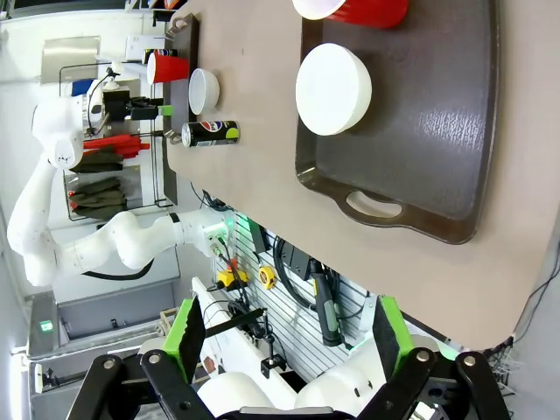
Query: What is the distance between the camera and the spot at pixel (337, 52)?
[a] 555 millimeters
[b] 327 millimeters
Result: b
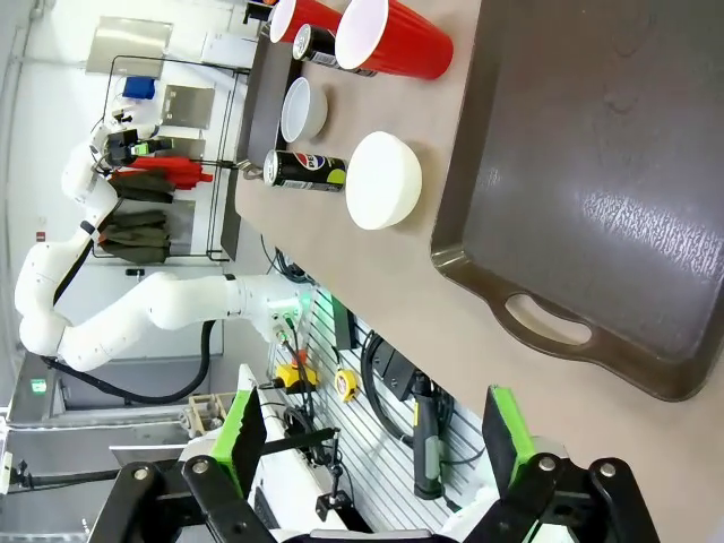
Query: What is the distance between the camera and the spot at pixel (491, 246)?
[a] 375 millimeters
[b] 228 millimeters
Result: a
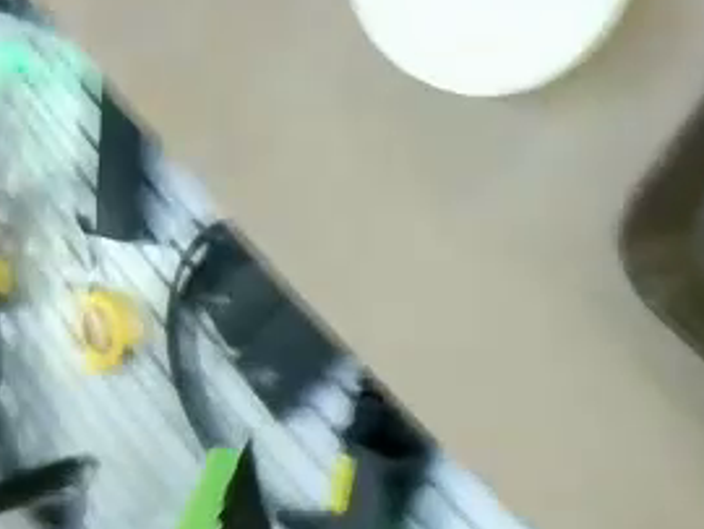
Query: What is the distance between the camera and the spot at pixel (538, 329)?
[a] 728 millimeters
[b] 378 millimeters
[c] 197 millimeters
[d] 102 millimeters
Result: b
